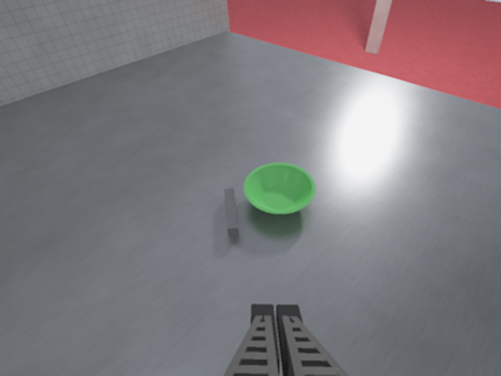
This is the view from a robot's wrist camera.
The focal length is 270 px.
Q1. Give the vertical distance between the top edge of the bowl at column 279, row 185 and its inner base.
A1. About 2 cm

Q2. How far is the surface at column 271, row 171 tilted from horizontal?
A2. About 50 degrees

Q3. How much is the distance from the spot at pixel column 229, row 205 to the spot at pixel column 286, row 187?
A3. About 8 cm

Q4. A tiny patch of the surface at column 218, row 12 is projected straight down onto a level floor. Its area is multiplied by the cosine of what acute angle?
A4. About 90 degrees

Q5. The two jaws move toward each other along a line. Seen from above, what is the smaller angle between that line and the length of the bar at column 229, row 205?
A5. About 82 degrees

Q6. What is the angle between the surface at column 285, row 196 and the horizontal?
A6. About 0 degrees

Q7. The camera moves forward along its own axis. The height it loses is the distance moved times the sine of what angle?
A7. About 45 degrees

